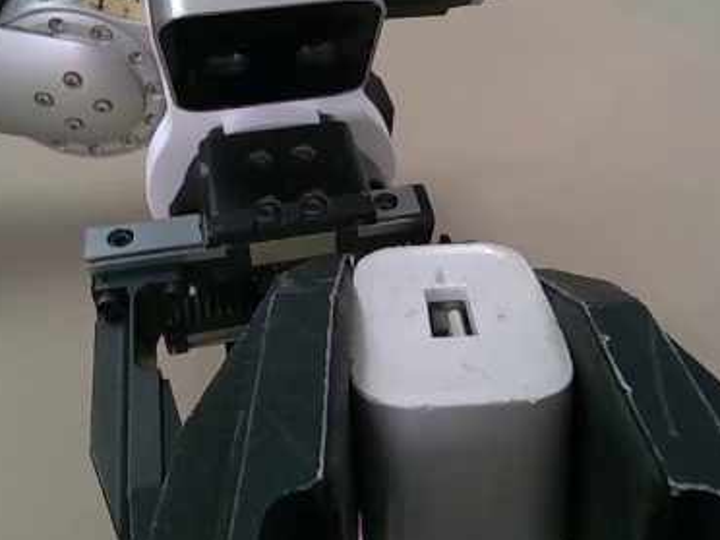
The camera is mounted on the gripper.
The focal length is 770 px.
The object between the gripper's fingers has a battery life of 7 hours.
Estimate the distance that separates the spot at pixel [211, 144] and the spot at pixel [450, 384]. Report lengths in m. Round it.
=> 0.12 metres
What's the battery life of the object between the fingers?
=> Its battery life is 7 hours.
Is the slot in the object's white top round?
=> No, the slot is rectangular.
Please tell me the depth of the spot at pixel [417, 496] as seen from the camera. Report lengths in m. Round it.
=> 0.08 metres
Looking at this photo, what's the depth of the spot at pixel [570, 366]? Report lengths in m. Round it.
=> 0.08 metres
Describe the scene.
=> Two dark, scuffed gripper fingers are in the foreground, with a rounded white and grey object between them. Behind them is another robotic device with a glossy black front panel, a black and silver mount and a silver jointed part at the left. The background is a plain beige surface.
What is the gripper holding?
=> A rounded white and grey object
